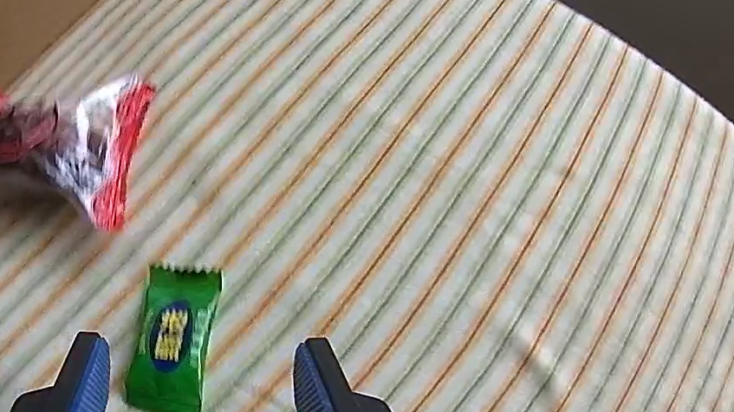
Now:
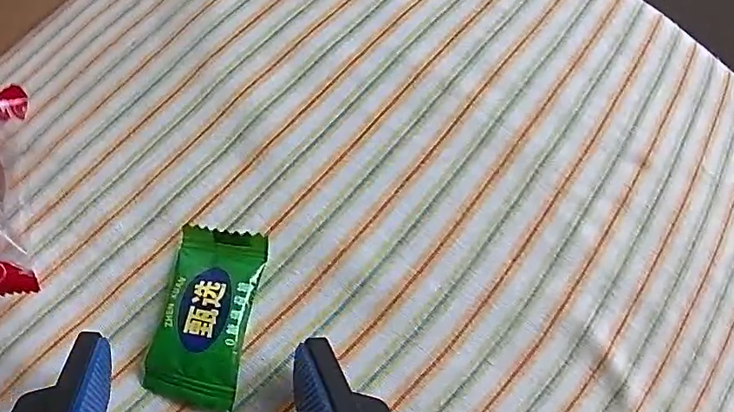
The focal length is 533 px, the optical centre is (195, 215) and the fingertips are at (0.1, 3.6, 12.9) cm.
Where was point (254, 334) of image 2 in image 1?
[214, 354]
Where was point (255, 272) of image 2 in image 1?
[212, 300]
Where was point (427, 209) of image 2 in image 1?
[360, 236]
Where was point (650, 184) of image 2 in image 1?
[573, 193]
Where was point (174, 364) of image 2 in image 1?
[150, 383]
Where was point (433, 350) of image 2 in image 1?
[368, 359]
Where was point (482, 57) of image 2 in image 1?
[409, 90]
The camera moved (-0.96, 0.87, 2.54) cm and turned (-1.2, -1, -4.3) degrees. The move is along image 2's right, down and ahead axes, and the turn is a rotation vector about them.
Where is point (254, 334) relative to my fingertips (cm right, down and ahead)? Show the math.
In image 1: (214, 354)
Lens distortion: small
With the camera's turn undone = (214, 354) rotated by (1.2, 1, 4.3) degrees = (213, 344)
Disparity in x = 213 - 254 = -41 px
Pixels from centre = 213 - 195 = 18 px
Depth = (focal length · move right - pixels from centre · move ahead) / disparity = (533 · (-0.96) - 18 · 2.54) / (-41) = (-511.68 - 45.72) / (-41) = -557.4 / (-41) = 13.6 cm
Right of the camera = (x - centre x) · depth / focal length = (254 - 195) · 13.6 / 533 = 1.5 cm
Down from the camera = (y - centre y) · depth / focal length = (334 - 215) · 13.6 / 533 = 3.0 cm
From the fingertips = (right, down, depth) - fingertips = (1.5, 3.0, 13.6) - (0.1, 3.6, 12.9) = (1.4, -0.6, 0.7) cm
Between the fingers? maybe
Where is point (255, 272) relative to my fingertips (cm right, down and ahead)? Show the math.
In image 1: (212, 300)
Lens distortion: small
With the camera's turn undone = (212, 300) rotated by (1.2, 1, 4.3) degrees = (215, 290)
Disparity in x = 215 - 255 = -40 px
Pixels from centre = 215 - 195 = 20 px
Depth = (focal length · move right - pixels from centre · move ahead) / disparity = (533 · (-0.96) - 20 · 2.54) / (-40) = (-511.68 - 50.8) / (-40) = -562.48 / (-40) = 14.1 cm
Right of the camera = (x - centre x) · depth / focal length = (255 - 195) · 14.1 / 533 = 1.6 cm
Down from the camera = (y - centre y) · depth / focal length = (272 - 215) · 14.1 / 533 = 1.5 cm
From the fingertips = (right, down, depth) - fingertips = (1.6, 1.5, 14.1) - (0.1, 3.6, 12.9) = (1.5, -2.1, 1.2) cm
Between the fingers? no
